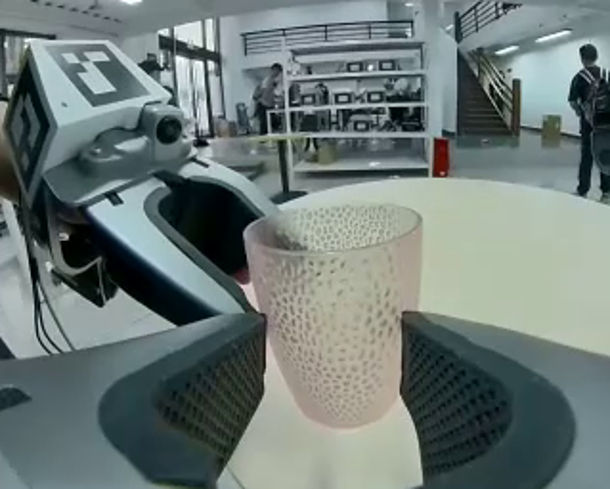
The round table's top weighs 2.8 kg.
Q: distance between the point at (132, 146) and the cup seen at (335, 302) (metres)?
Approximately 0.14 meters.
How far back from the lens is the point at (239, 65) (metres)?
Approximately 4.84 meters.
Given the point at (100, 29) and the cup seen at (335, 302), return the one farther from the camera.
The point at (100, 29).
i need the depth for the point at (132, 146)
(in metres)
Approximately 0.15 meters.
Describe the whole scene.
A gripper's dark, textured jaws are around a translucent pink cup over a pale round table, with another gripper-like device carrying a camera and black-and-white markers on the left. Behind them is a bright indoor space with white shelves, a staircase and a few people.
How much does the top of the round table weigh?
2.8 kg
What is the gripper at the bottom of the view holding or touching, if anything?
It has a translucent pink cup with a speckled pattern between its two jaws.
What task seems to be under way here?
Picking up or moving a cup
